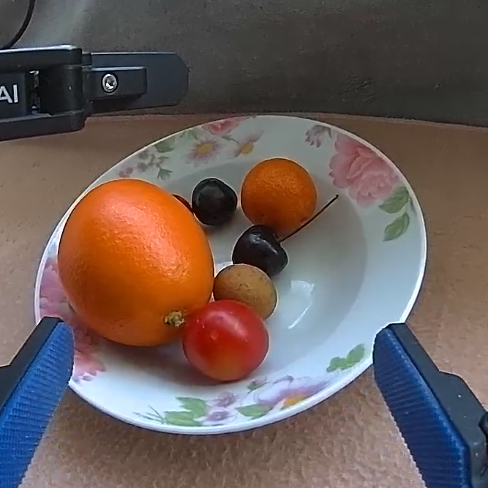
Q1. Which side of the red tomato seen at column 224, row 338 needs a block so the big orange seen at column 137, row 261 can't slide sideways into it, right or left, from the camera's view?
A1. left

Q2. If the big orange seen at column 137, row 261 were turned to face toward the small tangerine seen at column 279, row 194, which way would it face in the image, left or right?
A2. right

